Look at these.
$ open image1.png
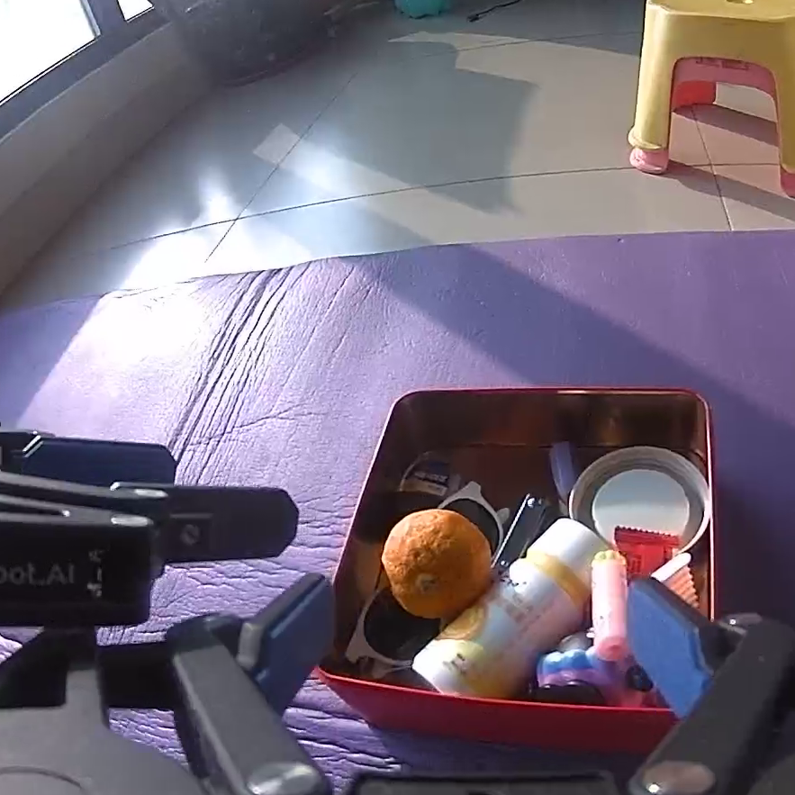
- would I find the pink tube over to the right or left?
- right
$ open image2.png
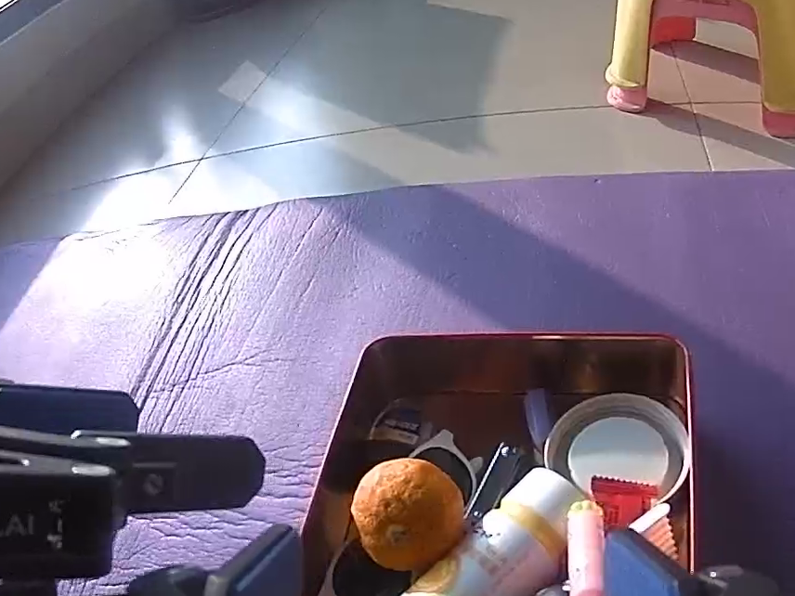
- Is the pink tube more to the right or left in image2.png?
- right
